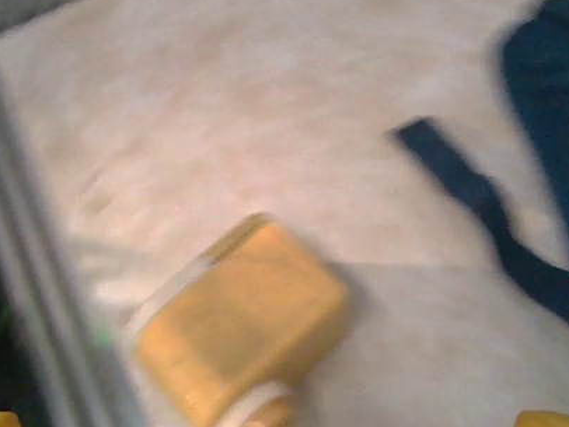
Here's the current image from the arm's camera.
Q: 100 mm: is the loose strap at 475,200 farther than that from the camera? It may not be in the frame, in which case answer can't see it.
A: Yes.
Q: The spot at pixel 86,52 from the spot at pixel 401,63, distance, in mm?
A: 228
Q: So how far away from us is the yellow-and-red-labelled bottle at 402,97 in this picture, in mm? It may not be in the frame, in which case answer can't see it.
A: can't see it
